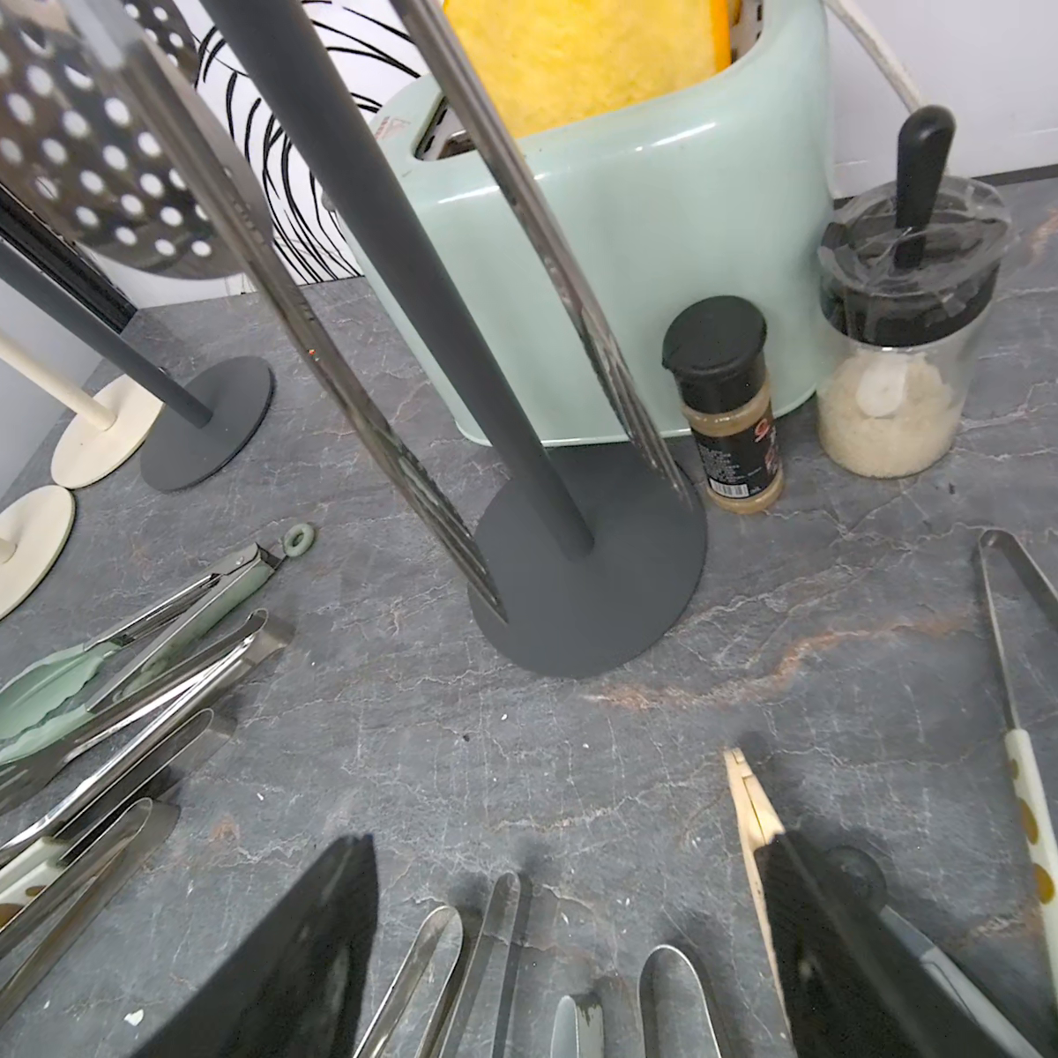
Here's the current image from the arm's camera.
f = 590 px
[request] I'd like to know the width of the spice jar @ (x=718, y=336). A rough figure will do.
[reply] The spice jar @ (x=718, y=336): about 36 millimetres.
